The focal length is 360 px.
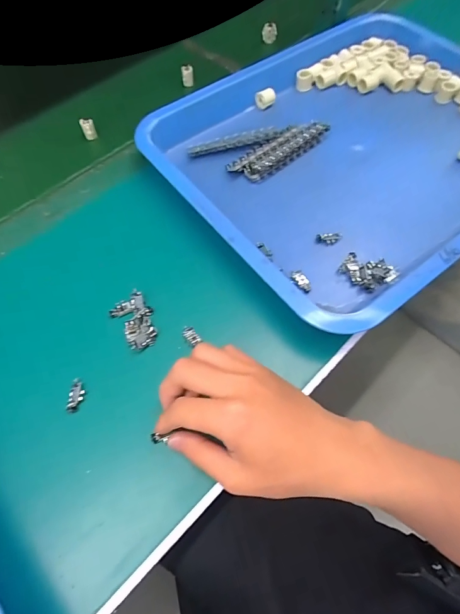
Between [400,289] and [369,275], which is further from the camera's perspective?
[369,275]

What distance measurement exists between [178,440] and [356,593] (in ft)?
0.682

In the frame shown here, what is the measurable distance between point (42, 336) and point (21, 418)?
0.076m

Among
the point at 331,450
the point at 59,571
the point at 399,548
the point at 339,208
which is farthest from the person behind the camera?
the point at 339,208

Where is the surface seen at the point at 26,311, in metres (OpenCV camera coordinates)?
(-0.198, 0.005, 0.346)

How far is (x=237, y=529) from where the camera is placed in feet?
1.044

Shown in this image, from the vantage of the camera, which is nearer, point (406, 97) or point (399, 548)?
point (399, 548)

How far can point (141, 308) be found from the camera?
327 mm

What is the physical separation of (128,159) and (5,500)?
1.197 ft

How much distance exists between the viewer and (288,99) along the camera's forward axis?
18.84 inches

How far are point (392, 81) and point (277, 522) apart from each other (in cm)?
54.2

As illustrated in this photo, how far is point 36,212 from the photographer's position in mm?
396

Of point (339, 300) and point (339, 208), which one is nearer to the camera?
point (339, 300)

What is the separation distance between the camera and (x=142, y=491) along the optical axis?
12.68 inches

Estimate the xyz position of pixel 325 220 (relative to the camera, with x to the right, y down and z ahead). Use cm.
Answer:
(10.2, -9.2, 38.3)

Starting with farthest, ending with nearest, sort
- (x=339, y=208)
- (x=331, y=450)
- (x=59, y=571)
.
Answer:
(x=339, y=208) > (x=59, y=571) > (x=331, y=450)

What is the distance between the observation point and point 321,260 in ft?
1.173

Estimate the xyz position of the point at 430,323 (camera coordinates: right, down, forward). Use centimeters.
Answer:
(61.2, 5.1, 108.8)

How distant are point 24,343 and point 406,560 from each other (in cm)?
38.9

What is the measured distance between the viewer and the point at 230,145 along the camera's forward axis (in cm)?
41.5

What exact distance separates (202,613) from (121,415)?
0.214 meters

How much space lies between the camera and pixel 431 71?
0.474 meters

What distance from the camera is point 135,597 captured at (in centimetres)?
82.9
